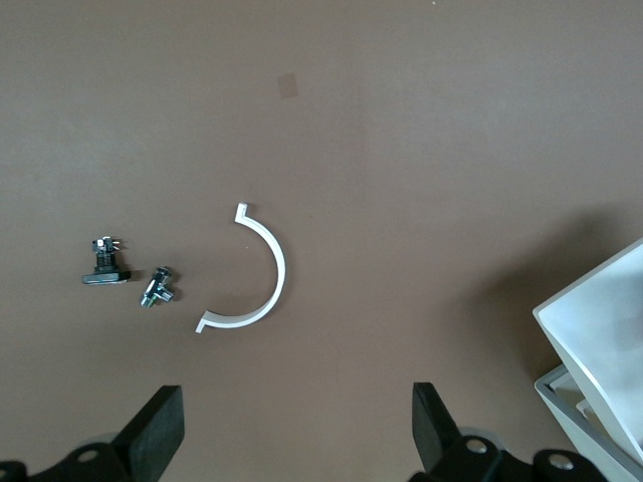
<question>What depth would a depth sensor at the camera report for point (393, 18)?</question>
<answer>around 505 mm</answer>
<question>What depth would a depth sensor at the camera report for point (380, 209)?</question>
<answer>around 548 mm</answer>
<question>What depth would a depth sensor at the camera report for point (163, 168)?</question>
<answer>around 534 mm</answer>
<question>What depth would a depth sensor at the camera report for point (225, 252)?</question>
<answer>around 556 mm</answer>
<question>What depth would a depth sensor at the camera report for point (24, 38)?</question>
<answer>around 504 mm</answer>
